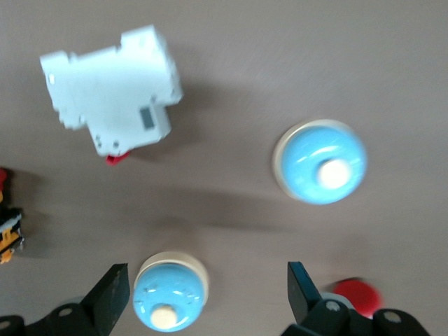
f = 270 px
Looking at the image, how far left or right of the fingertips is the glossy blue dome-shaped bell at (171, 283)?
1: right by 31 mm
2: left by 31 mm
2
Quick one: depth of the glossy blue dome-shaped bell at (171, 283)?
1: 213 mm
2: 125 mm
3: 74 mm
1
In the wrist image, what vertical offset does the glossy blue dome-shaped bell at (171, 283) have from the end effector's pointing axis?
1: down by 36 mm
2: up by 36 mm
1
